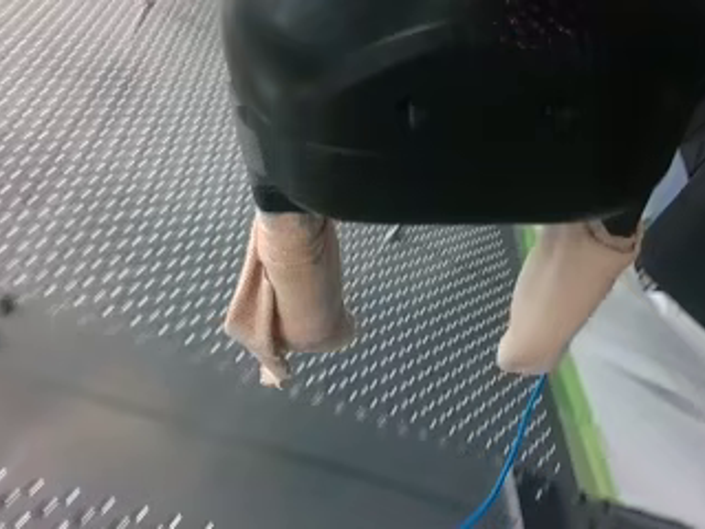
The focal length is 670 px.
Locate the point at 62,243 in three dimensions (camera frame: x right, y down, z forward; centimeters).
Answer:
(-21.5, -1.5, 51.6)

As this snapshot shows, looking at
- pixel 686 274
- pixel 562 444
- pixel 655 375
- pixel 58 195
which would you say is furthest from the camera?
pixel 686 274

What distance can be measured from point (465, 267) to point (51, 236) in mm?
453

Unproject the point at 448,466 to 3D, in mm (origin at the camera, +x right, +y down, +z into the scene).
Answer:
(79, 167, 546)

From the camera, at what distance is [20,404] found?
16.19 inches

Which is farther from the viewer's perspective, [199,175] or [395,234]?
[395,234]

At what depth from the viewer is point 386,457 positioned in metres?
0.52

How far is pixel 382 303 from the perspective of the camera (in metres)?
0.66

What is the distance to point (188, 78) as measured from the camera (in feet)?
2.54

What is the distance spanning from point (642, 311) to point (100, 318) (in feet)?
2.53

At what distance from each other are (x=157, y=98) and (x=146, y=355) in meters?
0.34

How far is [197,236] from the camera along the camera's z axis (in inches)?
23.39

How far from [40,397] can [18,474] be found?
52 mm

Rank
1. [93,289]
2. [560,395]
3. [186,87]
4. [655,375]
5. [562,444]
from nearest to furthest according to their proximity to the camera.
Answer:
1. [93,289]
2. [562,444]
3. [560,395]
4. [186,87]
5. [655,375]

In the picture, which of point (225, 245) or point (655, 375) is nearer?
point (225, 245)

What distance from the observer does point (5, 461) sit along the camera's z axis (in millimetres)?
383

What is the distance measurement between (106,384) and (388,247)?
0.36 metres

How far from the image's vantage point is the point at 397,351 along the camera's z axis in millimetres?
619

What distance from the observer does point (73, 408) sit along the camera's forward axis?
1.397ft

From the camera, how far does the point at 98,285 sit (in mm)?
503

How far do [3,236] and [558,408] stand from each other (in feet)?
1.72

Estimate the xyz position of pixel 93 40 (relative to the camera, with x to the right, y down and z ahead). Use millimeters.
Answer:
(-269, -233, 728)

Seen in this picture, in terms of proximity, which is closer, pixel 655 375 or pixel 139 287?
pixel 139 287
